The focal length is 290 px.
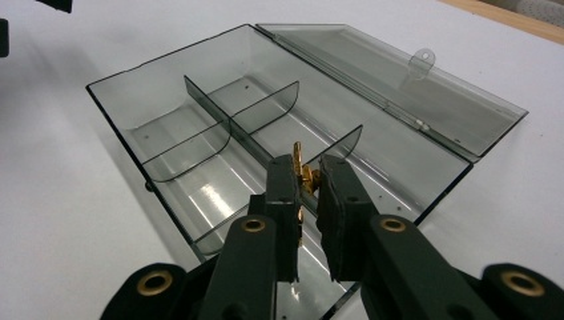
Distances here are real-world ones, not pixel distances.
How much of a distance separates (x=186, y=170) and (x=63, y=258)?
0.079 m

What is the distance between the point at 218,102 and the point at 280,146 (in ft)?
0.222

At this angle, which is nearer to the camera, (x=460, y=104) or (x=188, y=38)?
(x=460, y=104)

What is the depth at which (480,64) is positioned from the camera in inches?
10.38

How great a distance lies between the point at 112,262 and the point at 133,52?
0.696 feet

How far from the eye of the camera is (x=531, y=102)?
0.231 metres

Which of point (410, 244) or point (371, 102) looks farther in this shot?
point (371, 102)

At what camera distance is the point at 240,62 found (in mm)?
238

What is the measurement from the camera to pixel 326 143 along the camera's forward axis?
20.2 cm

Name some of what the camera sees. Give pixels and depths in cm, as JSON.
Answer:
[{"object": "divider", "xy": [220, 114], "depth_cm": 19.0}]

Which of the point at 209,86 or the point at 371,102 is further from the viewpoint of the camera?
the point at 209,86

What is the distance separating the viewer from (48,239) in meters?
0.159

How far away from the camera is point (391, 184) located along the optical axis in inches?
7.03

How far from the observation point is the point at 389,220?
0.067 metres

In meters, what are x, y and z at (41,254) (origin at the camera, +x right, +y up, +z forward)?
(-0.129, -0.051, 0.154)

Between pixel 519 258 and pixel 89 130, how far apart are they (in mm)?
285

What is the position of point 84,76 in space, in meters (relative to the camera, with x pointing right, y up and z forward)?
(-0.176, 0.074, 0.256)

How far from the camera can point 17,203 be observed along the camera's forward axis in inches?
6.85
